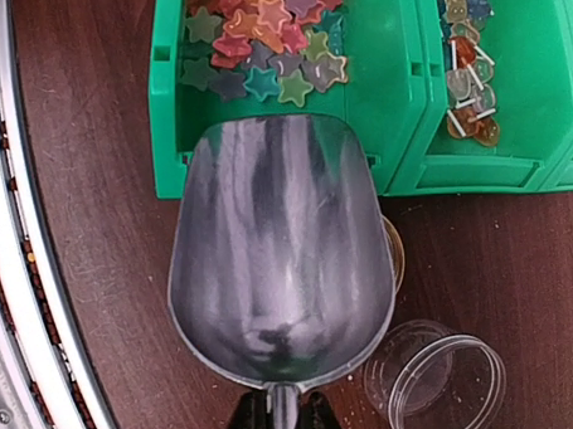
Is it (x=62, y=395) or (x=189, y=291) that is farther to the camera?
(x=62, y=395)

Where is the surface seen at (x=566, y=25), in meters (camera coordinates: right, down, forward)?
(0.181, -0.117, 0.215)

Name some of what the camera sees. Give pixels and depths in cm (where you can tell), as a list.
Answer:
- candies (265,8): 22.7 cm
- metal scoop (277,247): 9.5 cm
- clear jar (435,385)

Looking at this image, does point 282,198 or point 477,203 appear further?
point 477,203

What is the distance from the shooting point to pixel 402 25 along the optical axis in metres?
0.183

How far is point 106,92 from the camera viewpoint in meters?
0.251

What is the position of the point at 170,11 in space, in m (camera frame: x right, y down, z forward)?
(-0.048, -0.083, 0.158)

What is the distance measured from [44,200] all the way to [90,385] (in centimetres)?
12.7

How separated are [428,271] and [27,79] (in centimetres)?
31.4

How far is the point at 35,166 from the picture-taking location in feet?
0.797

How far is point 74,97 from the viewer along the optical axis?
0.809 ft

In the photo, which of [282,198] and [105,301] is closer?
[282,198]

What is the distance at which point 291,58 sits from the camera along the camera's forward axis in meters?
0.239

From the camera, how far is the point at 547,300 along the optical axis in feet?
1.099

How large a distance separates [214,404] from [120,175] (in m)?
0.165

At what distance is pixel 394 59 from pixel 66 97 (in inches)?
8.00

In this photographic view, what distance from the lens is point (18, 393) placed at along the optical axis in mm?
239

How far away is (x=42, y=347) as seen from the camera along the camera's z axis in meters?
0.244
